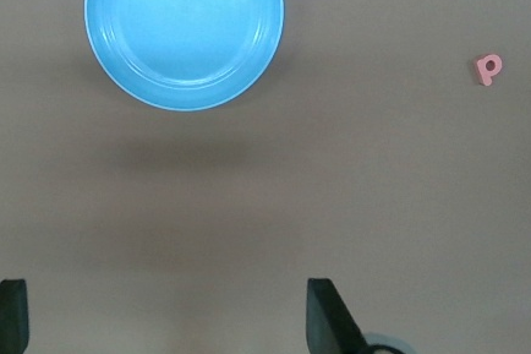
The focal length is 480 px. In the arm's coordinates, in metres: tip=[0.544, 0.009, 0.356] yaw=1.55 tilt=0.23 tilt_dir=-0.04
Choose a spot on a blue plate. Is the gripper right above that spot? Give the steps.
Blue plate: pixel (185, 3)
Where the gripper would land: (189, 62)
Error right in the image ≈ -0.002 m
Error up in the image ≈ 0.061 m
Image right, in the arm's axes = (cos(yaw), sin(yaw)) = (cos(1.55), sin(1.55)) = (0.021, 1.000)
Image up, in the arm's axes = (-sin(yaw), cos(yaw)) = (-1.000, 0.021)
Move = error right * image right + error up * image up = -0.002 * (0.021, 1.000) + 0.061 * (-1.000, 0.021) = (-0.061, -0.001) m
New position = tip + move = (0.544, 0.009) + (-0.061, -0.001) = (0.483, 0.008) m
Distance to move = sqrt((-0.061)^2 + (-0.001)^2) = 0.061 m
Lined up (within 0.02 m)? 0.061 >= 0.02, so no
